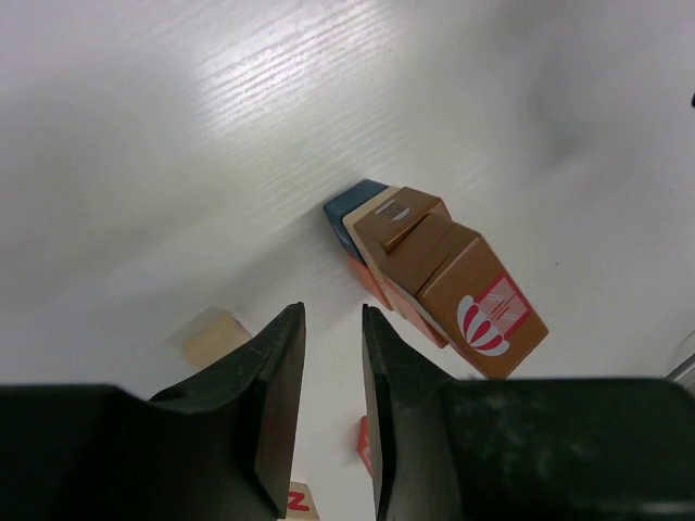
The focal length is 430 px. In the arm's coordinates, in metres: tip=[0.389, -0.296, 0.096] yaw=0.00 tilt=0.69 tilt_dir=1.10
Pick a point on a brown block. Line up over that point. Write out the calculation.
Brown block: pixel (300, 502)
Spot straight below the gripper: (282, 258)
Gap right in the image ≈ 0.002 m
Gap up in the image ≈ -0.154 m
Image right, in the arm's axes = (cos(yaw), sin(yaw)) = (cos(0.00), sin(0.00)) = (1.000, 0.000)
Image up, in the arm's axes = (-sin(yaw), cos(yaw)) = (0.000, 1.000)
Move = gap right × image right + gap up × image up = 0.002 × (1.000, 0.000) + (-0.154) × (0.000, 1.000) = (0.002, -0.154) m
New position = tip + move = (0.389, -0.296) + (0.002, -0.154) = (0.391, -0.450) m
Distance to move = √(0.002² + (-0.154)²) = 0.154 m
Lined up already (within 0.02 m)? 0.154 ≥ 0.02, so no
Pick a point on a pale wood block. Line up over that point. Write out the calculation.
Pale wood block: pixel (223, 333)
Spot straight below the gripper: (282, 258)
Gap right in the image ≈ -0.034 m
Gap up in the image ≈ -0.033 m
Image right, in the arm's axes = (cos(yaw), sin(yaw)) = (cos(0.00), sin(0.00)) = (1.000, 0.000)
Image up, in the arm's axes = (-sin(yaw), cos(yaw)) = (0.000, 1.000)
Move = gap right × image right + gap up × image up = -0.034 × (1.000, 0.000) + (-0.033) × (0.000, 1.000) = (-0.034, -0.033) m
New position = tip + move = (0.389, -0.296) + (-0.034, -0.033) = (0.355, -0.329) m
Distance to move = √((-0.034)² + (-0.033)²) = 0.047 m
Lined up already (within 0.02 m)? 0.047 ≥ 0.02, so no
